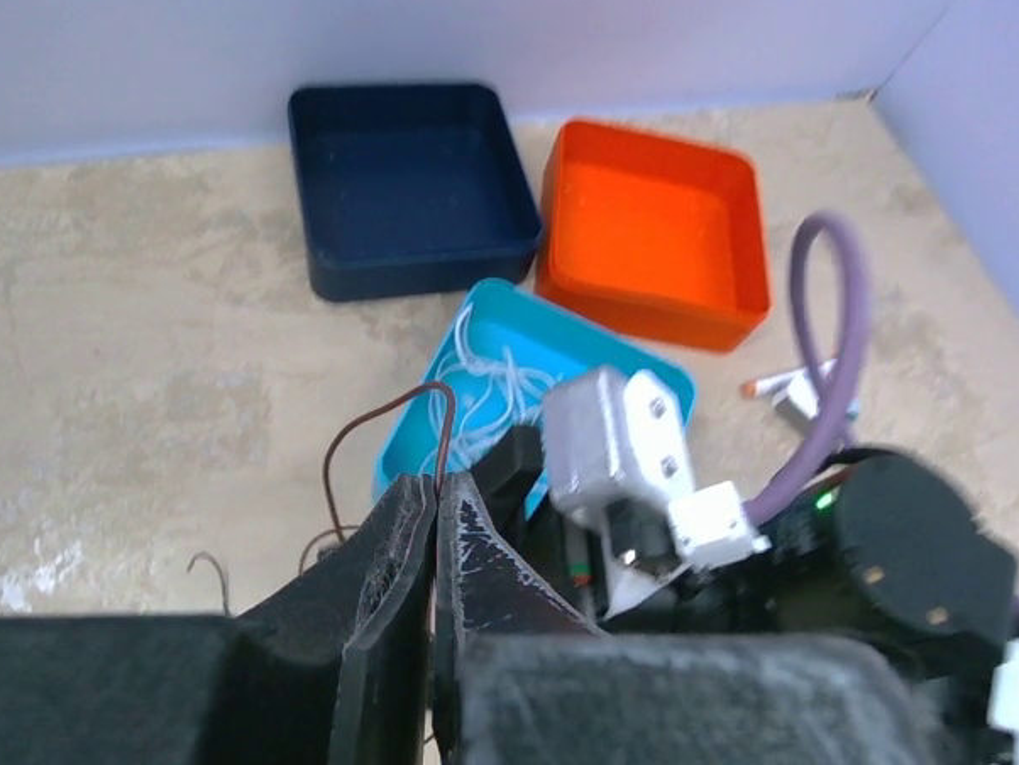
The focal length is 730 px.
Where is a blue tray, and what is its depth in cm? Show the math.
Pixel: (418, 205)
Edge pixels: (299, 196), (523, 175)
Span in the image = √((523 - 299)² + (196 - 175)²) = 225 px
True span ≈ 19.3 cm
Distance = focal length · true span / span in the image = 730 · 19.3 / 225 = 62.6 cm
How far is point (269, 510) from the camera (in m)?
0.495
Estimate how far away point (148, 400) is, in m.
0.516
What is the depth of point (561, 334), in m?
0.568
